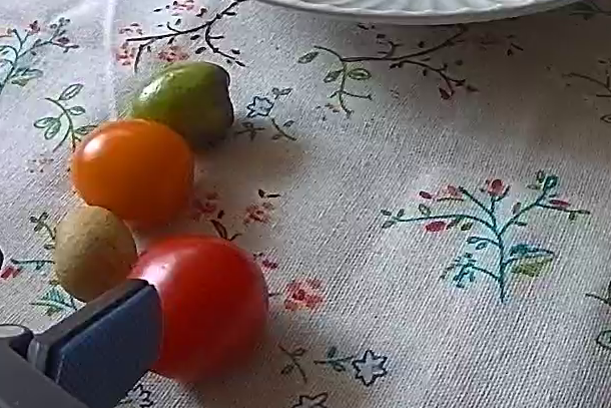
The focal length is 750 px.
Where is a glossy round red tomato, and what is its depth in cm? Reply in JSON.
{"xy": [208, 306], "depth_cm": 16.4}
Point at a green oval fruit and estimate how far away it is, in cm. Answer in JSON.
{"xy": [188, 100], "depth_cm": 22.0}
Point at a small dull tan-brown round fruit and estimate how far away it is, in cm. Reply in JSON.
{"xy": [95, 254], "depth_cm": 18.4}
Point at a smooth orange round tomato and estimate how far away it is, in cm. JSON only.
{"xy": [133, 170], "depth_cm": 19.9}
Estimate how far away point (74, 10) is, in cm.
28.9
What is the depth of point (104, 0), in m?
0.292
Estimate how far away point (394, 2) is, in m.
0.237
